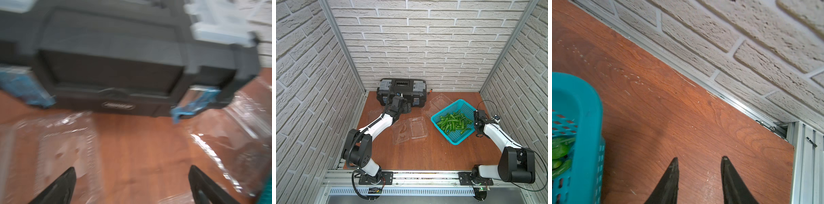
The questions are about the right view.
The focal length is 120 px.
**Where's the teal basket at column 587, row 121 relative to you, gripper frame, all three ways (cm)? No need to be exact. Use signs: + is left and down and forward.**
[+10, -3, +2]

